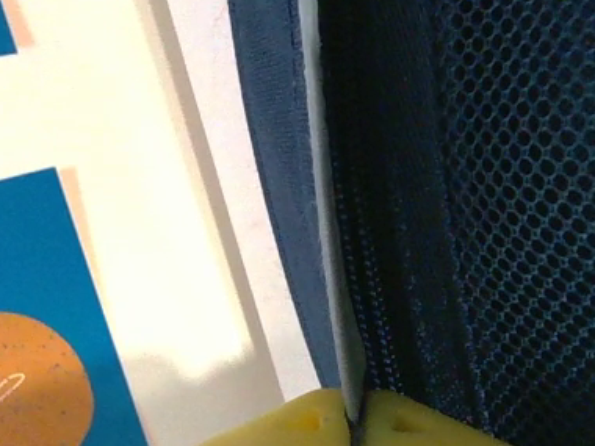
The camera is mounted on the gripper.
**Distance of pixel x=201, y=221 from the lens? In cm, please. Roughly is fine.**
about 65 cm

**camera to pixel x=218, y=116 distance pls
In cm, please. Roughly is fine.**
about 54 cm

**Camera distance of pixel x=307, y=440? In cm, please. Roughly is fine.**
about 8 cm

